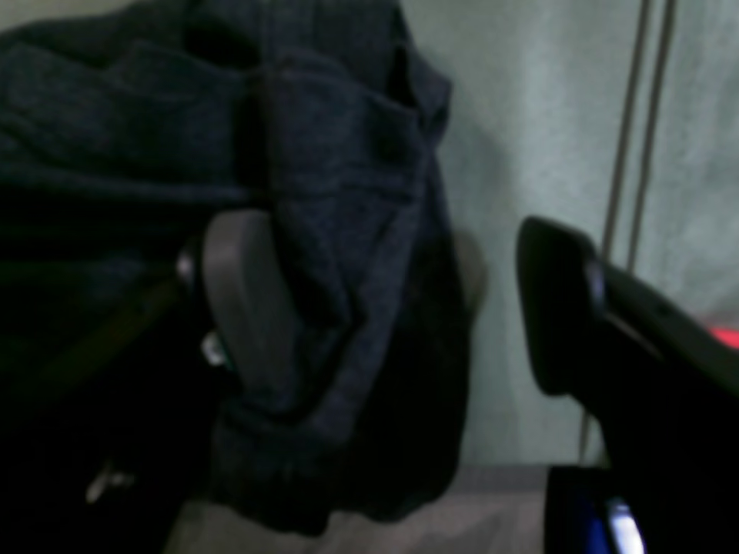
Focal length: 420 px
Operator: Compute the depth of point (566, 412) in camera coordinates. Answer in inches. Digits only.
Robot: 5.2
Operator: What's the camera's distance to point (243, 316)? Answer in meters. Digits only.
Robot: 0.079
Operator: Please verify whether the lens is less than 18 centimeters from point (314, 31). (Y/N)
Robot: Y
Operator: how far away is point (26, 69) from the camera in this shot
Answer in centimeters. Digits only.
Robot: 10.6
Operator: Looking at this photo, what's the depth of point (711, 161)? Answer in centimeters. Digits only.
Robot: 12.2
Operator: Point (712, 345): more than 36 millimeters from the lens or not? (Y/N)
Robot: Y
